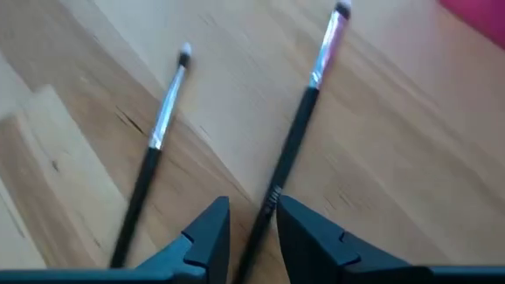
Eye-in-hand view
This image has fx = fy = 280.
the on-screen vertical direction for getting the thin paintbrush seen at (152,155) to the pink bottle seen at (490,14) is up
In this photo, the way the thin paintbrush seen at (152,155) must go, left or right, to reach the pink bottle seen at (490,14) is right.
